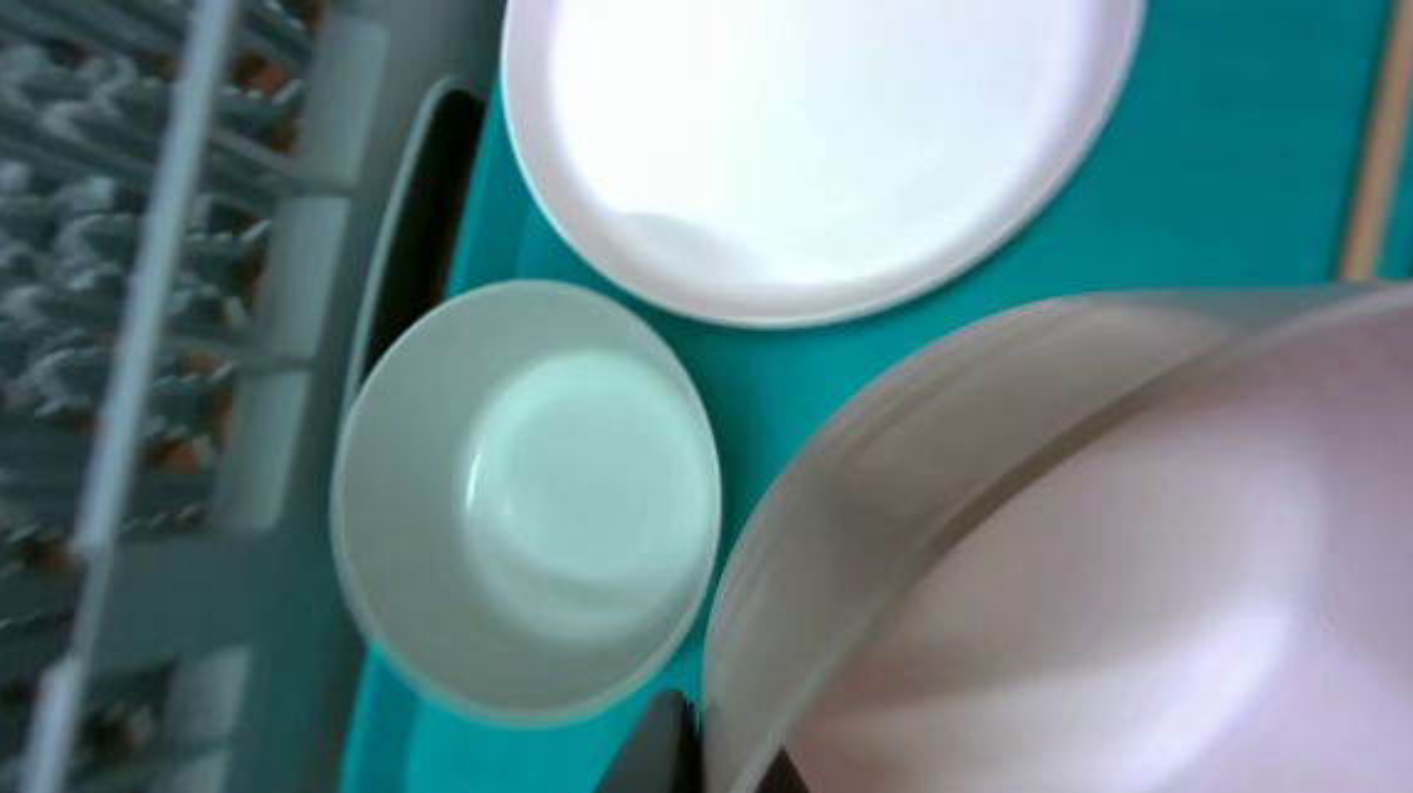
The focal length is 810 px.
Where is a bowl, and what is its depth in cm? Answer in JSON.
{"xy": [527, 505], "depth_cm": 27.1}
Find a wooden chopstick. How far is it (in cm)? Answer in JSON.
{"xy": [1367, 206], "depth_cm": 20.0}
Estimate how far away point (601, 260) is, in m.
0.25
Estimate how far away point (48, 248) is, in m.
0.32
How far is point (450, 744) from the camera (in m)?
0.28
